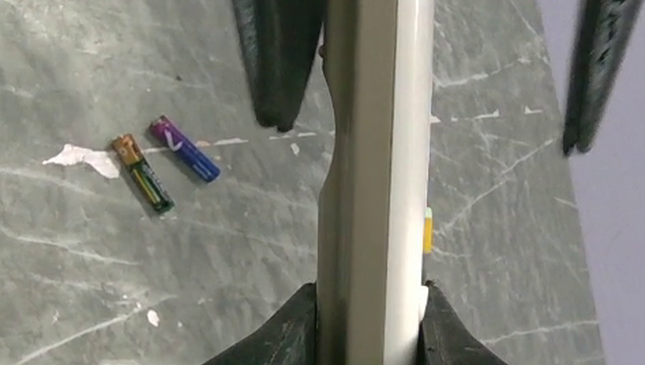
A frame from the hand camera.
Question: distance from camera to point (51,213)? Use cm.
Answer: About 28.3 cm

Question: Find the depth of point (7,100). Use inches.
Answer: About 11.0 in

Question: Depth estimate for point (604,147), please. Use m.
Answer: About 0.682 m

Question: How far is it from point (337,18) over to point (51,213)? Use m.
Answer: About 0.214 m

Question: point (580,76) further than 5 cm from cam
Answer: Yes

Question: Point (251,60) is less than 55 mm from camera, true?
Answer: No

